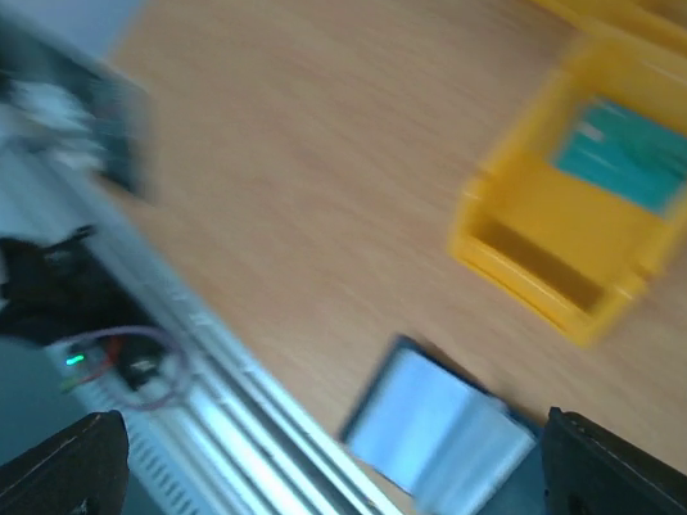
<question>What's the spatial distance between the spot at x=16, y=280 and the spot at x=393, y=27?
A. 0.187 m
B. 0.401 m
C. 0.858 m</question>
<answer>B</answer>
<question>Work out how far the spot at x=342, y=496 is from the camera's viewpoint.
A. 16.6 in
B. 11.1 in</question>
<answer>A</answer>
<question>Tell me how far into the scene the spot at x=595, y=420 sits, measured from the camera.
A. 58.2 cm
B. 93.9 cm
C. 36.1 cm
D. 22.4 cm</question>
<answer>C</answer>
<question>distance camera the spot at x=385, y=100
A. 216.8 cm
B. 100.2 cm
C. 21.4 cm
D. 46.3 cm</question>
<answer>D</answer>
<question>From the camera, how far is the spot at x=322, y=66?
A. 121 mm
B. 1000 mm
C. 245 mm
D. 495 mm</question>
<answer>D</answer>
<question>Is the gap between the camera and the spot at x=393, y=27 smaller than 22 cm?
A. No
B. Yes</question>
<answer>A</answer>
